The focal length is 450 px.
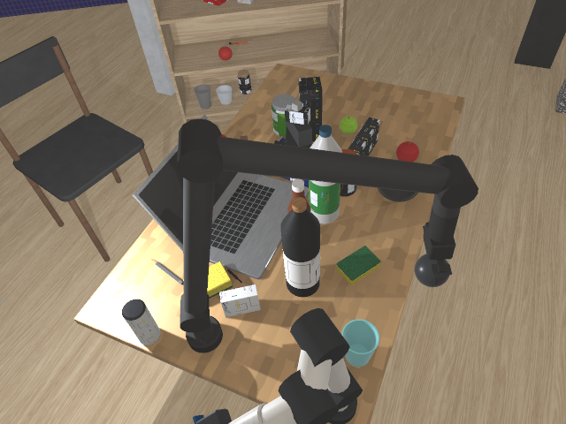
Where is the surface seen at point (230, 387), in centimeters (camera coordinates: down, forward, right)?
(39.3, 100.9, -11.8)

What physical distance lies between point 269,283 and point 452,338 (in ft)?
3.305

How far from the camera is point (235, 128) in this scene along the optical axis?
1.613 meters

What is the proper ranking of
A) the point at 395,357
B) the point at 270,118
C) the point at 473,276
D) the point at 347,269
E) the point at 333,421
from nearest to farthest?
the point at 333,421 → the point at 347,269 → the point at 270,118 → the point at 395,357 → the point at 473,276

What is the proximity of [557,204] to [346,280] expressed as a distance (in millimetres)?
1613

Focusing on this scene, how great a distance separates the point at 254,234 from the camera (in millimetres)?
1274

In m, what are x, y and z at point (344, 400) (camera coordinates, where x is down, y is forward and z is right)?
(0.353, 0.842, 0.115)

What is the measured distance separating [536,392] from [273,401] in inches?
55.91

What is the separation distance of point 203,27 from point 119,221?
1100 millimetres

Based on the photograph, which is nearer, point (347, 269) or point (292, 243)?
point (292, 243)

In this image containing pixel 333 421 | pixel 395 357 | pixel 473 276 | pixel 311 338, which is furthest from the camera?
pixel 473 276

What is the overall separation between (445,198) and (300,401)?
0.404 metres

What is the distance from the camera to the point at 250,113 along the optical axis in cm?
166.6

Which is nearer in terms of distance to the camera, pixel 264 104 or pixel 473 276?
pixel 264 104

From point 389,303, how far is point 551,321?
43.86 inches

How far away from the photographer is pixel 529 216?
2.192m

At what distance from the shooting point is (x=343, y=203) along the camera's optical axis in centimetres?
134.7

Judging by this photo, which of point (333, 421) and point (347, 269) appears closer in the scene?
point (333, 421)

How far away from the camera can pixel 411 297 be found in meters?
1.943

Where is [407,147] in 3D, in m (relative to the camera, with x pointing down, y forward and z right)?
(-0.202, 1.401, 0.386)

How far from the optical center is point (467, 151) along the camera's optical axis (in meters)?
2.520

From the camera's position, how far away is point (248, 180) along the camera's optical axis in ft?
4.651

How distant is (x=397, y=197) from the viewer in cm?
134.5
